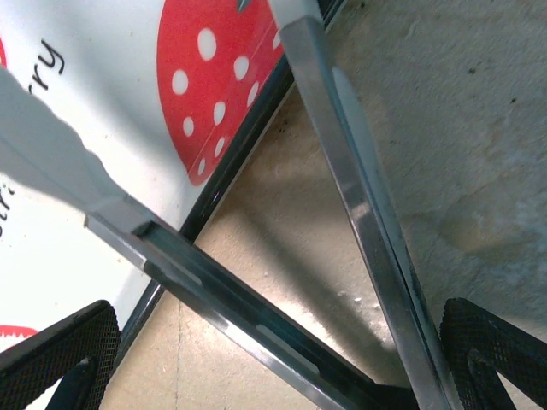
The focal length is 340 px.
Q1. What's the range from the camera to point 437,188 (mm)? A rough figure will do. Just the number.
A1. 99

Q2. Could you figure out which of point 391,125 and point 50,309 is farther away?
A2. point 50,309

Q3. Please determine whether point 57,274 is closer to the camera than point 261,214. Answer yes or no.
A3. No.

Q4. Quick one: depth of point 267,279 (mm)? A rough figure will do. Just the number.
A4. 126

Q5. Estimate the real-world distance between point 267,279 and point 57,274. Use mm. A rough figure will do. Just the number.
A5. 113

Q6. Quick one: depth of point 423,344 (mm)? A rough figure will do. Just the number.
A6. 84

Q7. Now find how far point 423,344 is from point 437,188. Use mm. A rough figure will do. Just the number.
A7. 44

